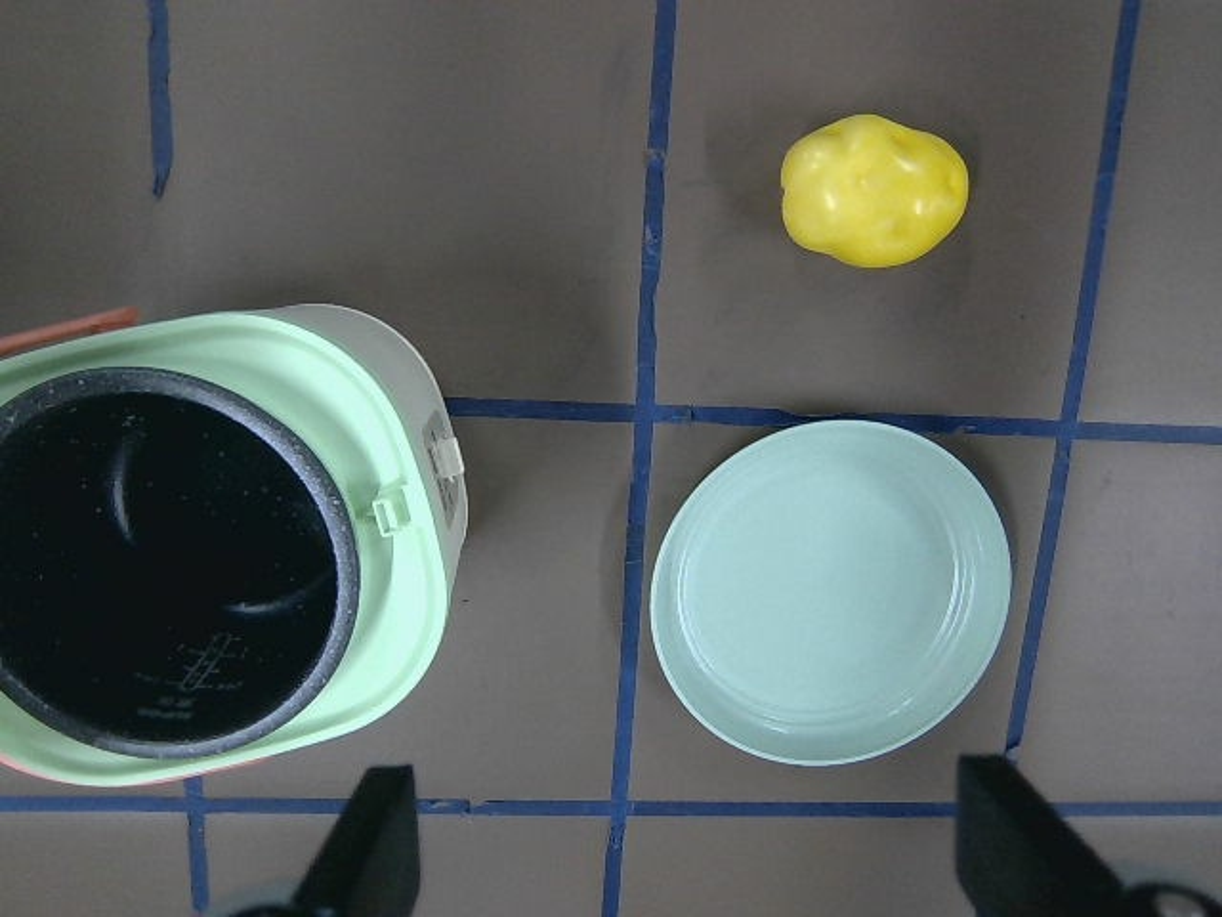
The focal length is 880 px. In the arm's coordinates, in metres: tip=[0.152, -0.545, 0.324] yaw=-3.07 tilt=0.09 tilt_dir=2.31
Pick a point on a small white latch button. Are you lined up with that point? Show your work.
Small white latch button: at (443, 459)
Spot straight below the gripper: (605, 468)
Offset right in the picture ≈ -0.071 m
Offset up in the picture ≈ 0.025 m
Picture right, in the arm's axes = (cos(yaw), sin(yaw)) = (cos(-3.07), sin(-3.07)) = (-0.997, -0.072)
Picture up, in the arm's axes = (-sin(yaw), cos(yaw)) = (0.072, -0.997)
Move = offset right × picture right + offset up × picture up = -0.071 × (-0.997, -0.072) + 0.025 × (0.072, -0.997) = (0.073, -0.020) m
New position = tip + move = (0.152, -0.545) + (0.073, -0.020) = (0.225, -0.565) m
Distance to move = √(0.073² + (-0.020)²) = 0.076 m
Lined up (within 0.02 m)? 0.076 ≥ 0.02, so no
